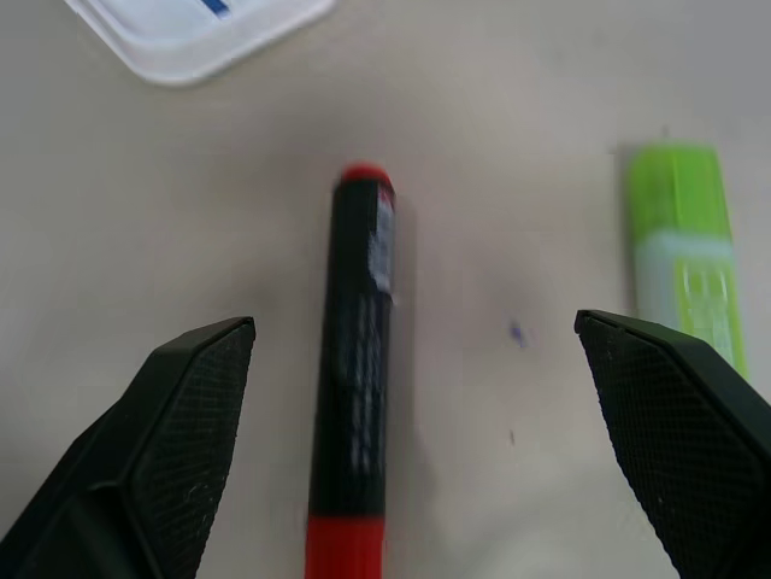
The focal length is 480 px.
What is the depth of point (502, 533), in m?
0.12
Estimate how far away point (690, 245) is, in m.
0.15
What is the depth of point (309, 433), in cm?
13.4
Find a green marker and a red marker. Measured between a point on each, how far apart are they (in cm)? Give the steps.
Green marker: at (683, 259), depth ≈ 14.6 cm
Red marker: at (355, 363), depth ≈ 13.1 cm
Difference in the image plane ≈ 10.5 cm
Depth difference = 14.6 − 13.1 = 1.5 cm
Distance = √(difference in the image plane² + depth difference²) = √(10.5² + 1.5²) = 10.6 cm
